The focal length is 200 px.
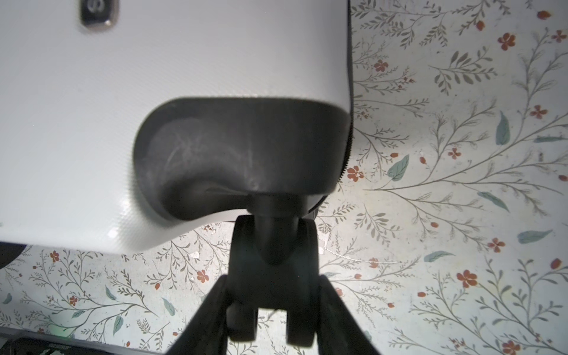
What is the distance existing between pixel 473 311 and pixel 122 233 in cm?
34.1

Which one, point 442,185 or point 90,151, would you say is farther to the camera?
point 442,185

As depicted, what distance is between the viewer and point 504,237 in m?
0.22

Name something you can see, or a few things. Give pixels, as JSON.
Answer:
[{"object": "black twin wheel", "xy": [272, 261]}]

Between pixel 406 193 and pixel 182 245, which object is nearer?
pixel 406 193

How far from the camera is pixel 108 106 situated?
67 millimetres

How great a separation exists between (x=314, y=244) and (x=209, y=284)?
0.26m

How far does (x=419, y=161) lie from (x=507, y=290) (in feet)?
0.52

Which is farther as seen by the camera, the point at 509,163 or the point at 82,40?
the point at 509,163

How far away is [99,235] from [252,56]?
0.253 ft

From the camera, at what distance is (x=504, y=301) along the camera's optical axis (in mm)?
218

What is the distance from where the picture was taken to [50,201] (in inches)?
2.83

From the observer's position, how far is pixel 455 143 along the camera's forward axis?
0.746 feet

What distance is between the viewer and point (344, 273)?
0.823 ft

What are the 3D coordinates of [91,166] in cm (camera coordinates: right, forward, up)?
(-6.3, 6.8, 0.2)

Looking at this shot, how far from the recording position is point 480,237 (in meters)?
0.22

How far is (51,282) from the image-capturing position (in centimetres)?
34.4

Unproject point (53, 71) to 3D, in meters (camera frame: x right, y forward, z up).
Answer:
(-0.079, 0.071, 0.034)
